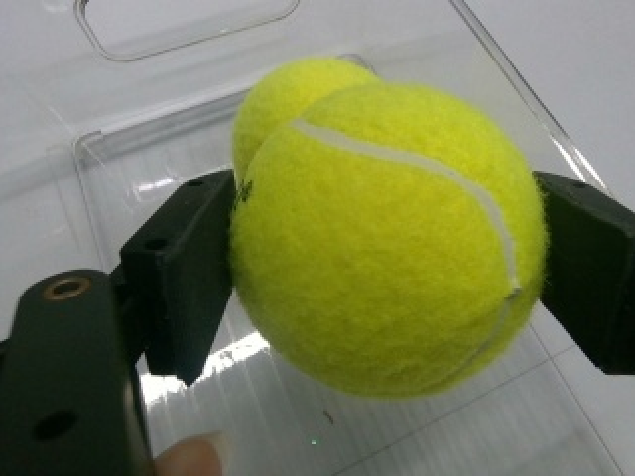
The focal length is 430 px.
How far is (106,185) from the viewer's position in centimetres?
20.3

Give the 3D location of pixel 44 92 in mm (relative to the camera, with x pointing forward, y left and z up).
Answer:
(223, 134, 72)

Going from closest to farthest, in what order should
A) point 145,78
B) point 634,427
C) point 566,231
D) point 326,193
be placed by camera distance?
point 326,193 < point 566,231 < point 634,427 < point 145,78

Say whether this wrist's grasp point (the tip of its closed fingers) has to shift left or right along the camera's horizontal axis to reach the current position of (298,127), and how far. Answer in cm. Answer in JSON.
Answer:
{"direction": "left", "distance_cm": 1.7}

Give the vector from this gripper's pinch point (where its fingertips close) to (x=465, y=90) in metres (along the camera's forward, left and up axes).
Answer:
(0.114, -0.064, 0.074)

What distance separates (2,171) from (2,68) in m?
0.063

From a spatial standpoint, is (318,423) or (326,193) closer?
(326,193)

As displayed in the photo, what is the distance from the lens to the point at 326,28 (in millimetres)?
241

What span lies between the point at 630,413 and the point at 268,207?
6.80 inches

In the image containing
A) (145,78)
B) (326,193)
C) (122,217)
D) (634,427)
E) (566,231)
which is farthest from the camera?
(145,78)

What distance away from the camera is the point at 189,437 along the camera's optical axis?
15.9 centimetres

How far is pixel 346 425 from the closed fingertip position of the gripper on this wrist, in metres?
0.090

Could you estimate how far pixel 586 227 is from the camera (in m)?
0.081

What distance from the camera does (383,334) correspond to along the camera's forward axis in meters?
0.062

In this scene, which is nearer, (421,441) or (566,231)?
(566,231)

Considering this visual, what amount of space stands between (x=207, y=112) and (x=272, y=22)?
6.9cm

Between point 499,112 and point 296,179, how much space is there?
188 millimetres

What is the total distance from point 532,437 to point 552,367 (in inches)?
1.10

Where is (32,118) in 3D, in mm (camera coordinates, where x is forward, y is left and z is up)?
(217, 136, 58)

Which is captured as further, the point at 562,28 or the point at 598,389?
the point at 562,28

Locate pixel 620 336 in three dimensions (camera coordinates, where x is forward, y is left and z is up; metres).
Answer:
(0.075, -0.056, -0.018)

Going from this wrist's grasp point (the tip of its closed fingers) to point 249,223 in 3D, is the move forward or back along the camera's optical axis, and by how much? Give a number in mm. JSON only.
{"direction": "back", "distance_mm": 35}

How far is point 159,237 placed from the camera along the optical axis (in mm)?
79

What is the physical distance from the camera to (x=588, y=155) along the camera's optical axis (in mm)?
203

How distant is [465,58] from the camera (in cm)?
23.0

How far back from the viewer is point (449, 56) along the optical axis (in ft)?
0.758

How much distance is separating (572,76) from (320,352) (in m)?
0.235
